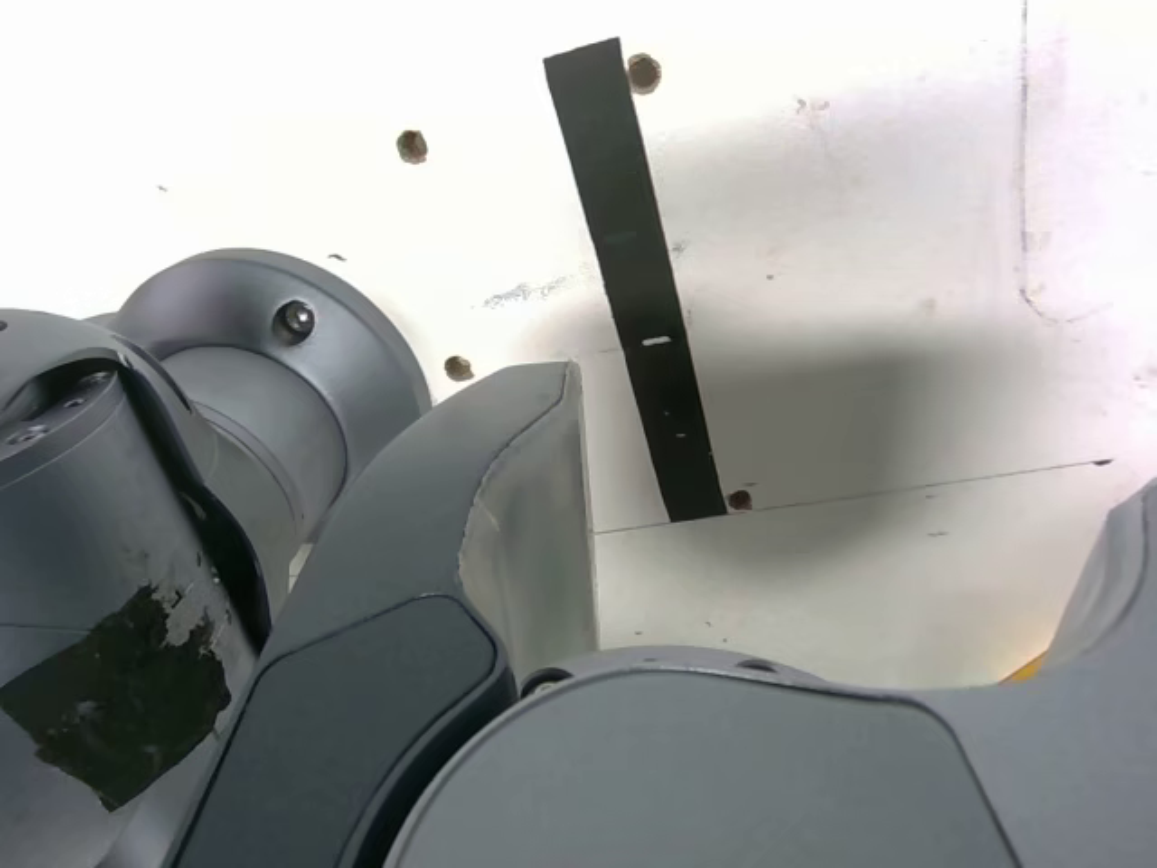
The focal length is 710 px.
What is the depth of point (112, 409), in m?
0.135
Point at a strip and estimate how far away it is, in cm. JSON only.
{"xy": [584, 76], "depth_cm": 17.8}
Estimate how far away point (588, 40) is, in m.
0.174
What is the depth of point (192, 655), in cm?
15.2
